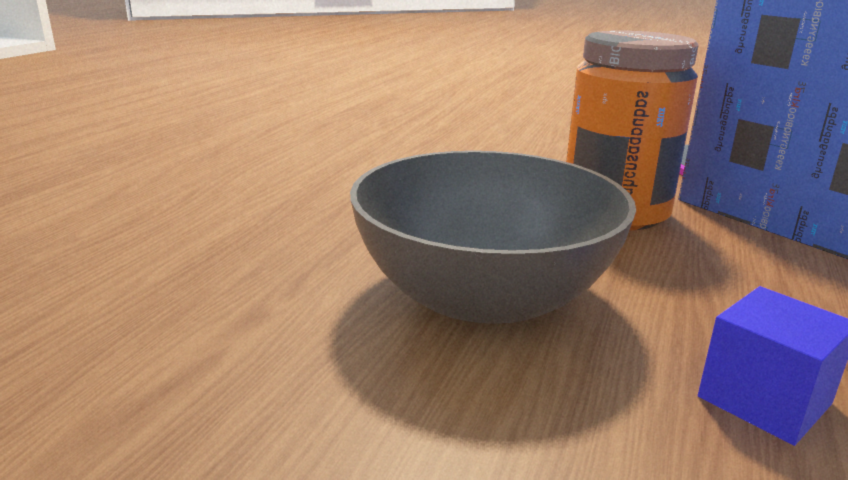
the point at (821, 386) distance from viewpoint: 24 cm
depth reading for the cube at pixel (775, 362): 24 cm
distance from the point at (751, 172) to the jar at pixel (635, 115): 10 cm
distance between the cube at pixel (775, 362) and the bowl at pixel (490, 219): 18 cm
